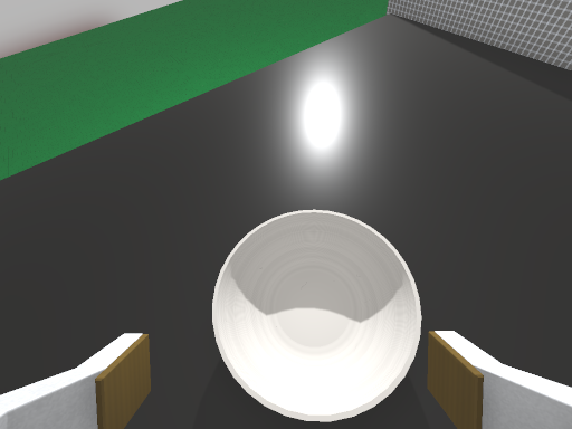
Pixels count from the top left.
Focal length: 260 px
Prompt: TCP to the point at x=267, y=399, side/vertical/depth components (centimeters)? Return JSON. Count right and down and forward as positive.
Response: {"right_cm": -1.2, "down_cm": 5.9, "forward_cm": 5.4}

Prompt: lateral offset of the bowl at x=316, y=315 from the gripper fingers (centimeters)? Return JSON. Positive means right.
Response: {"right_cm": 2.5}

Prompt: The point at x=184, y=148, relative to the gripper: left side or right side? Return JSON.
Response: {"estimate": "left"}

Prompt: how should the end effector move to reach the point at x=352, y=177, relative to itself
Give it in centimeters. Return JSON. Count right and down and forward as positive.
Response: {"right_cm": 7.7, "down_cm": -9.0, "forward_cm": 21.1}

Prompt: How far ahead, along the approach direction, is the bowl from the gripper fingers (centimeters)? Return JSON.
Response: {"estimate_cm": 11.5}

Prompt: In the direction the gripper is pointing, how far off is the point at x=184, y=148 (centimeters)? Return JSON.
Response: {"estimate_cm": 27.5}

